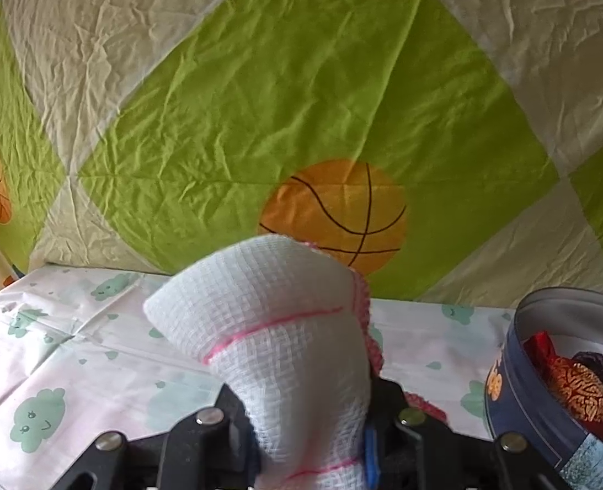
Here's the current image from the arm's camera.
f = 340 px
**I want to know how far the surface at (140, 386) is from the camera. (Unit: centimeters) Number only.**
22

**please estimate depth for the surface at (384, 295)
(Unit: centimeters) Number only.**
38

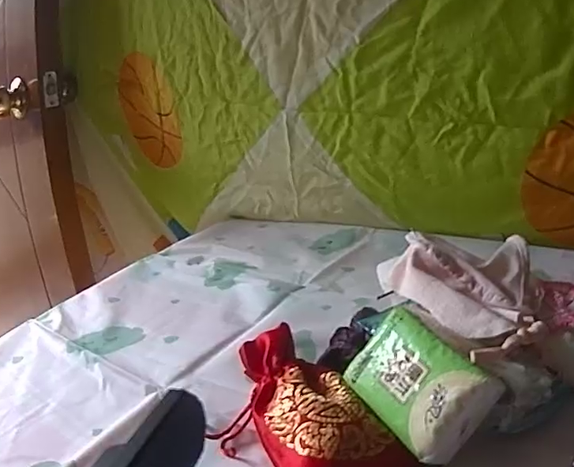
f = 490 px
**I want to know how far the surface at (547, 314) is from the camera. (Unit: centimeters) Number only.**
25

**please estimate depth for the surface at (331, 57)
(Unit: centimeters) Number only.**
46

